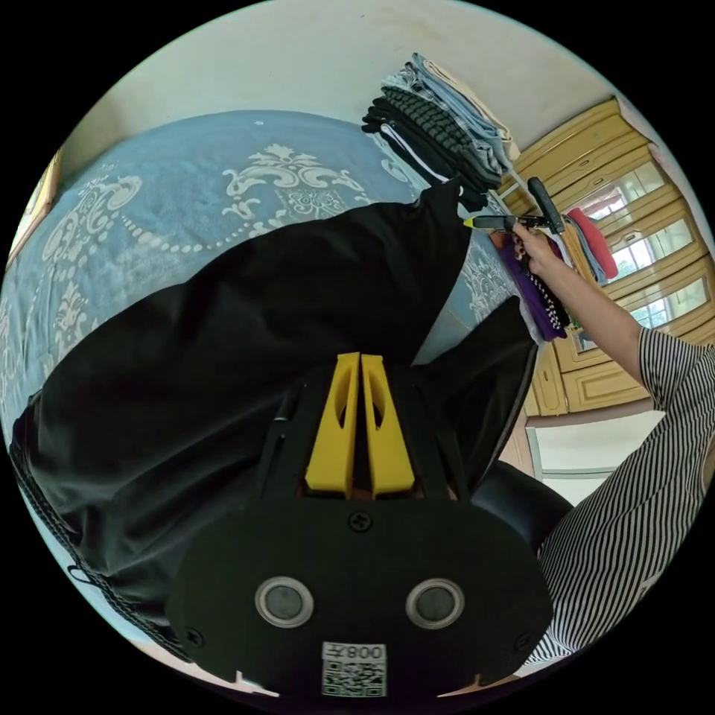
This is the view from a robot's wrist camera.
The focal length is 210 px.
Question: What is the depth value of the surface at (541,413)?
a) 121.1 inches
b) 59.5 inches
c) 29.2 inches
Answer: b) 59.5 inches

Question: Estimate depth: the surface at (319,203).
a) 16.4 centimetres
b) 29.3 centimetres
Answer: b) 29.3 centimetres

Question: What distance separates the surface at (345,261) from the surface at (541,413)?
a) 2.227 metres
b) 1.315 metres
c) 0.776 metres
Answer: a) 2.227 metres

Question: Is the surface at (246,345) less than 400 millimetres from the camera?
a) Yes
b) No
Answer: a) Yes

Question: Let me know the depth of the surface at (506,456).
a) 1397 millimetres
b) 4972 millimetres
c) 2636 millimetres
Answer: a) 1397 millimetres

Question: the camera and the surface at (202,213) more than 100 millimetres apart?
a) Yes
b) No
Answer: a) Yes

